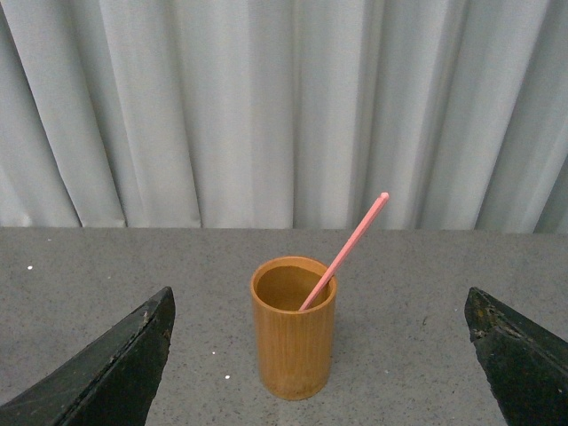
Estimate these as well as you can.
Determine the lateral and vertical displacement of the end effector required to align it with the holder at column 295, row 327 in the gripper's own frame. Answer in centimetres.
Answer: right: 0.1 cm, down: 17.1 cm
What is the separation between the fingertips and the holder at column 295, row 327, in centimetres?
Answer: 22.4 cm
